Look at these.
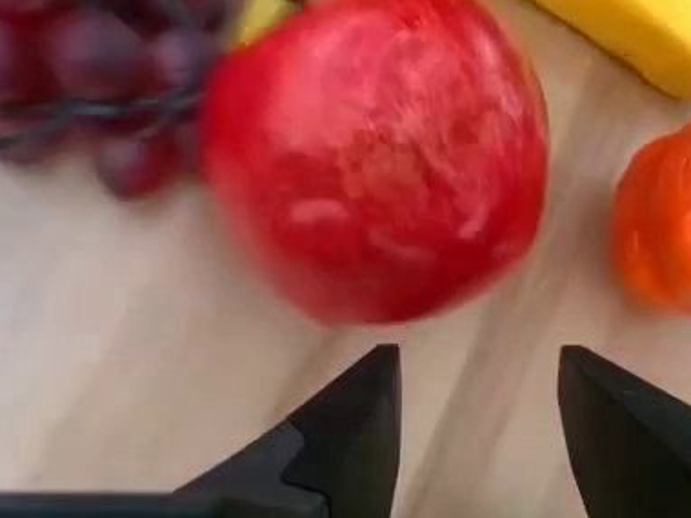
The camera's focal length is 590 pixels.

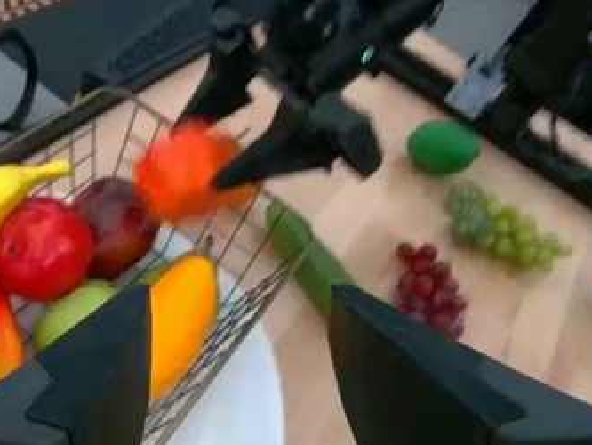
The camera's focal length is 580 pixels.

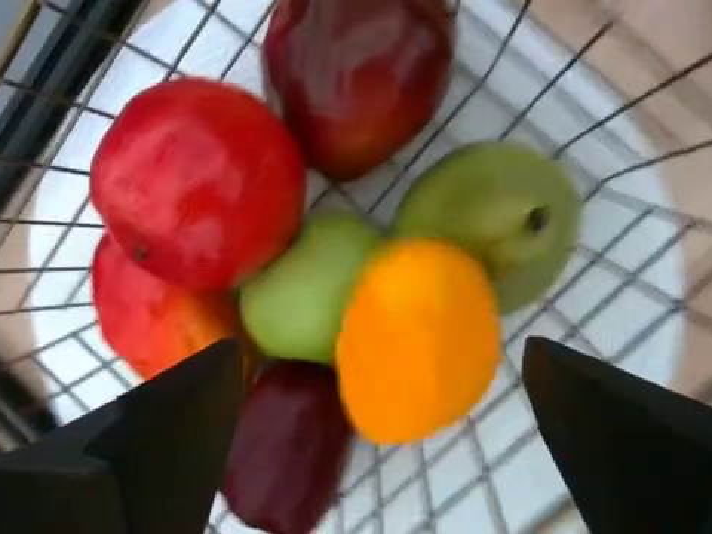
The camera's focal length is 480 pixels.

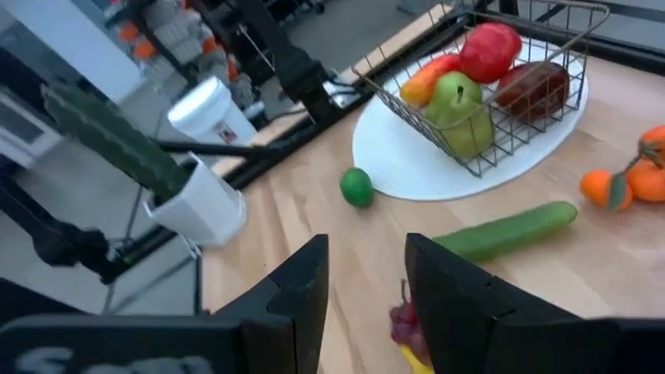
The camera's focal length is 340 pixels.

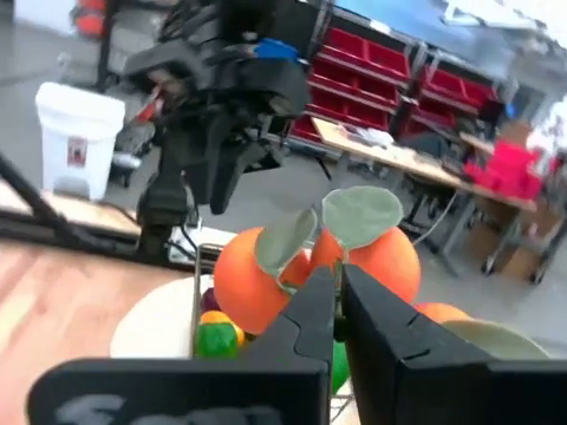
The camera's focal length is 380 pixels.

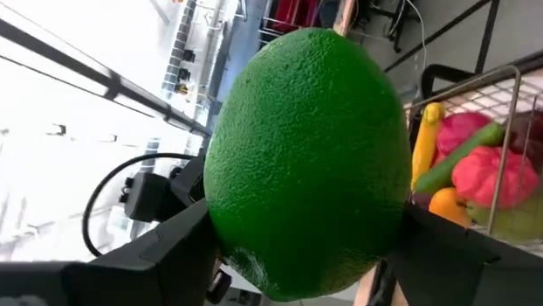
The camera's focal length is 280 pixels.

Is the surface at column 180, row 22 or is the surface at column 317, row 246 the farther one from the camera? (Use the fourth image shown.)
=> surface at column 180, row 22
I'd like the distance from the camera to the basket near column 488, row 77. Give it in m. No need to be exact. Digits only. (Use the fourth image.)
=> 0.47
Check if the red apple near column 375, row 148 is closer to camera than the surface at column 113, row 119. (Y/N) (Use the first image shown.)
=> Y.
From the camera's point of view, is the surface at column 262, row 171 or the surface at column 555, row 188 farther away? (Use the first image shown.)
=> surface at column 555, row 188
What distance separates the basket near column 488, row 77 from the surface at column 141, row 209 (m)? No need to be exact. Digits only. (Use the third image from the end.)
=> 3.16
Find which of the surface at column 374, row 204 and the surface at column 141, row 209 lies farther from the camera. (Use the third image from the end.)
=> surface at column 141, row 209
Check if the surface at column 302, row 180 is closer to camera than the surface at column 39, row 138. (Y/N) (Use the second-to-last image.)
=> N.
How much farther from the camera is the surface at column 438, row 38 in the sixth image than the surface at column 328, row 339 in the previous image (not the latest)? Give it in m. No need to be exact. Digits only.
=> 2.28
